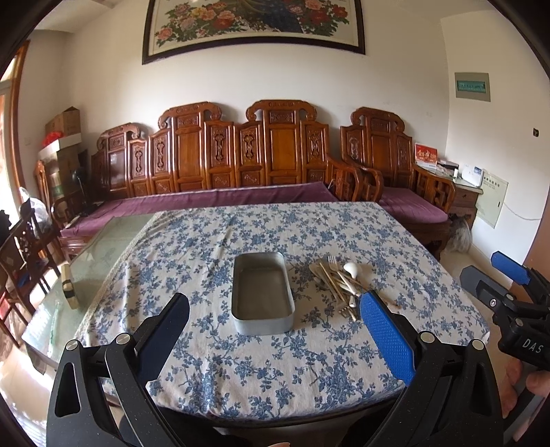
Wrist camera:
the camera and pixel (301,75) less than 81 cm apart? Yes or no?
No.

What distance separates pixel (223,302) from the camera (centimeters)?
45.6 cm.

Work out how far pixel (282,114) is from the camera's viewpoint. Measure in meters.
1.361 m.

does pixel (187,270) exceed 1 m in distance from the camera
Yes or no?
No.

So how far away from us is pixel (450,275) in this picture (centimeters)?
48.4 cm.

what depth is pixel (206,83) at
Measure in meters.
1.232 m.

